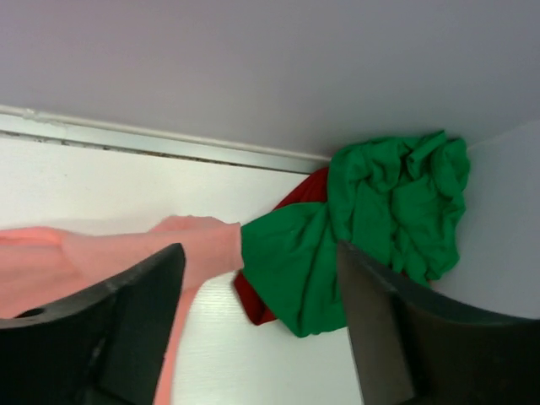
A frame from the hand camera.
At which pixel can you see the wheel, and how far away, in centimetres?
Not in this picture.
Where in the image do you see the green t-shirt, and how far from the camera (in centimetres)?
x=388, y=202, 46.7 centimeters
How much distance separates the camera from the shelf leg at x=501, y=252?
Not found.
